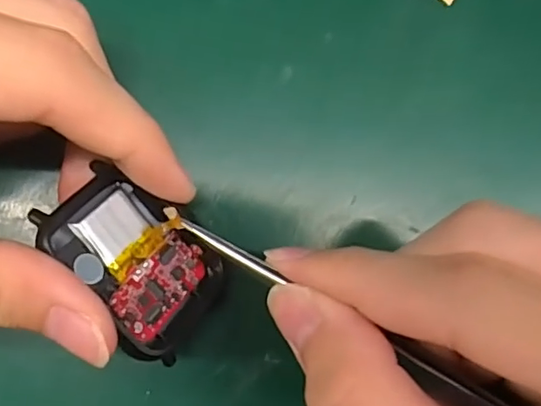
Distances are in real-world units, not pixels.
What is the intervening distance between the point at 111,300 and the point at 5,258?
2.8cm

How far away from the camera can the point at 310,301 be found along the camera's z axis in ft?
0.424

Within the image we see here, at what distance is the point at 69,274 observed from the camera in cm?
11.5

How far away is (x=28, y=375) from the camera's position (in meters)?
0.145

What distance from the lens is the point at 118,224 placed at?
0.136m

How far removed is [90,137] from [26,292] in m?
0.035

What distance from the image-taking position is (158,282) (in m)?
0.138

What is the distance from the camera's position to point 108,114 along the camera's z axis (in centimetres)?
11.8

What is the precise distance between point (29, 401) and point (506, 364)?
0.120 m

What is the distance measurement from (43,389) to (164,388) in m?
0.034

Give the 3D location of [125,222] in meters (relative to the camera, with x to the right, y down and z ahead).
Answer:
(-0.037, 0.005, 0.138)

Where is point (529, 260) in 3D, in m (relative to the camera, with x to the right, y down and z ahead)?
(0.051, 0.012, 0.117)

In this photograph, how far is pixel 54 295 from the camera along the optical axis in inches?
4.40

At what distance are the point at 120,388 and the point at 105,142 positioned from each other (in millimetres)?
72

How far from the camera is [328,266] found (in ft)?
0.424

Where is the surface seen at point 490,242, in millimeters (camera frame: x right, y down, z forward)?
(44, 9, 120)

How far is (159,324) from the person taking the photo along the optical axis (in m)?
0.134
